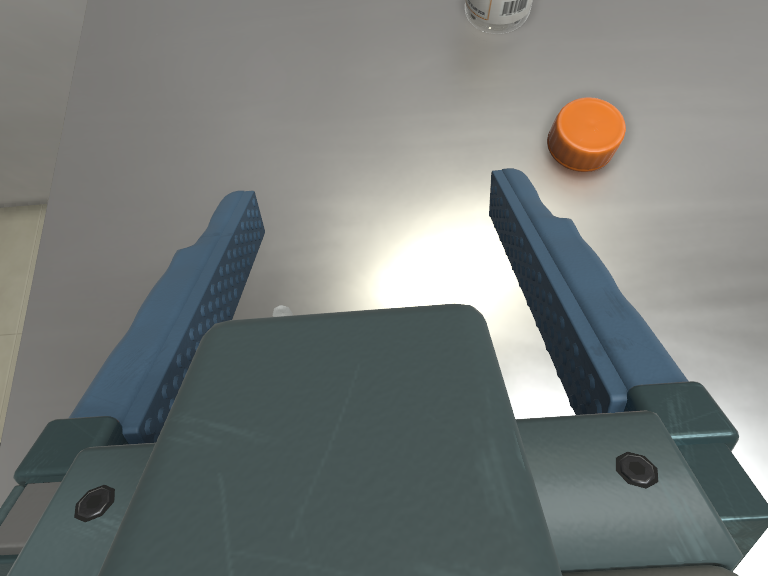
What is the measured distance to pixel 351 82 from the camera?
0.303 metres

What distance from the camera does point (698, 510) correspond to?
0.052 metres

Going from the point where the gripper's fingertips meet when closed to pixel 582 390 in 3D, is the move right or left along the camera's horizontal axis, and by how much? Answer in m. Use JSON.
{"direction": "right", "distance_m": 0.042}

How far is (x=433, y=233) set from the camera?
0.870ft

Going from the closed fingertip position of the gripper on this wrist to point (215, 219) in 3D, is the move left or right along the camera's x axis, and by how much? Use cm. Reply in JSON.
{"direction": "left", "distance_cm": 4.9}

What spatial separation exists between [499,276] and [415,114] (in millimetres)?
117

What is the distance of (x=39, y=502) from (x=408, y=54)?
1.014ft

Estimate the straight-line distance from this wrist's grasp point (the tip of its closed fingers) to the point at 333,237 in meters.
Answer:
0.105

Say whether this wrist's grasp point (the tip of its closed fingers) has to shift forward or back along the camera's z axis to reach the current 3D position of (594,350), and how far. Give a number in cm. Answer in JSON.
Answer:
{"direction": "back", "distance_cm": 7.8}

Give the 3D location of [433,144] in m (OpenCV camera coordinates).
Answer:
(0.030, -0.087, 0.284)

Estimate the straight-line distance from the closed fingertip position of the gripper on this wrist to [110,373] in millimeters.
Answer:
101

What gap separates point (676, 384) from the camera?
78mm

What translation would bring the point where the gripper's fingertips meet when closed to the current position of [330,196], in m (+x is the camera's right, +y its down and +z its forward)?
(-0.028, -0.024, 0.111)

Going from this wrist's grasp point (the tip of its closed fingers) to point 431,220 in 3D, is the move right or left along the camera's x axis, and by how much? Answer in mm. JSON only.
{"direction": "right", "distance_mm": 31}

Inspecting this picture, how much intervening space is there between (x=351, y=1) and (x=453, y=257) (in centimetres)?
20.3

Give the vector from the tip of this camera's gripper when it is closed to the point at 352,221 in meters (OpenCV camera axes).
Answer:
(-0.015, -0.008, 0.105)

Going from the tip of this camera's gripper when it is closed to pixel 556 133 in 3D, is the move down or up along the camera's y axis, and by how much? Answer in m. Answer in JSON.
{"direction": "up", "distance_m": 0.057}

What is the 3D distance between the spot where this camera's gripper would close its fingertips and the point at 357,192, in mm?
114

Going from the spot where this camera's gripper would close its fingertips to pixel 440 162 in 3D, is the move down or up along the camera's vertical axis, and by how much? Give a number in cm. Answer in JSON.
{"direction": "up", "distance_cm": 4.4}

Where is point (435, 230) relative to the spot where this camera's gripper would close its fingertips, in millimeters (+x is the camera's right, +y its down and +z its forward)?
(33, -2, 100)
